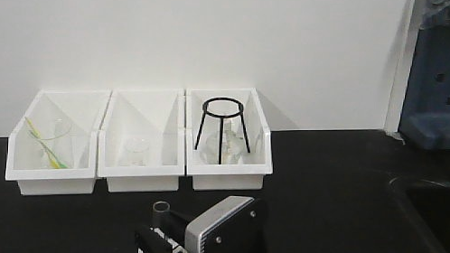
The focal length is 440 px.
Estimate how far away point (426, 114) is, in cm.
99.3
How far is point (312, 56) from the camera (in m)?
0.96
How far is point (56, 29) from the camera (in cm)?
91.5
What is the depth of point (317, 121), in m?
1.03
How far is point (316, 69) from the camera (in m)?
0.97
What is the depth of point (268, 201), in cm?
39.9
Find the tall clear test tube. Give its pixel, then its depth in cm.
(162, 214), 47.2 cm
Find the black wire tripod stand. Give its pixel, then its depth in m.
(239, 113), 0.988 m
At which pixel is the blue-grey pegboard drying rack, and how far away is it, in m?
(442, 110), 0.996 m
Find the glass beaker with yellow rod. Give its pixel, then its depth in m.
(55, 135), 0.985 m
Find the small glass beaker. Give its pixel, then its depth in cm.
(137, 149), 94.2 cm
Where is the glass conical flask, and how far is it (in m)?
(232, 150), 0.910 m
